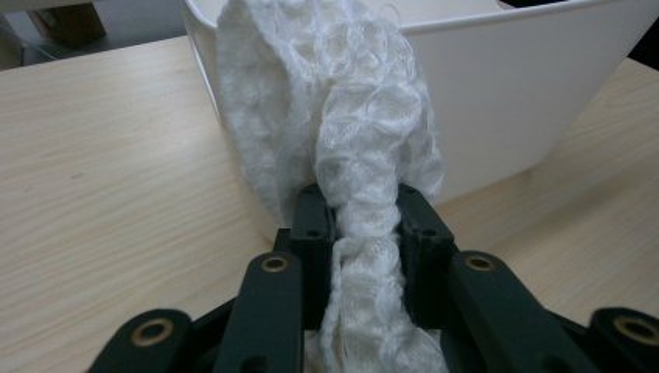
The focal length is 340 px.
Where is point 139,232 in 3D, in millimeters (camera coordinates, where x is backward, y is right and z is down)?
(-231, -131, 31)

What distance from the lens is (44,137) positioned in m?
0.29

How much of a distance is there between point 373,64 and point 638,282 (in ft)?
0.83

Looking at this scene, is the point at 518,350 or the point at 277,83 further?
the point at 277,83

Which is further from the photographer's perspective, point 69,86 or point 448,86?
point 69,86

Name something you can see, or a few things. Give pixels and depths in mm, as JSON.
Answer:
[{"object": "cloth", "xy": [334, 117], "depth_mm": 86}]

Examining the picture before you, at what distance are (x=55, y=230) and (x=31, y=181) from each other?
0.06m

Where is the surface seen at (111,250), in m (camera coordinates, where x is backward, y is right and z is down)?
(-0.221, -0.144, 0.042)

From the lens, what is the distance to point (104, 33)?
177.0 centimetres

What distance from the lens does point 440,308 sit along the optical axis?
79 millimetres

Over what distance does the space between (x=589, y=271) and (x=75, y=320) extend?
12.72 inches

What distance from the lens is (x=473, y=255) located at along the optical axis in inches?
2.91

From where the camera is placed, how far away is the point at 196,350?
0.06 meters

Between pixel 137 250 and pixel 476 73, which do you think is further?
pixel 137 250

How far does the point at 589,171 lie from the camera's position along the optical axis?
0.29 meters

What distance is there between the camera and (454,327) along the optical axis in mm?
71

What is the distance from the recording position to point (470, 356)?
63 millimetres

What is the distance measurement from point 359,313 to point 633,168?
343mm
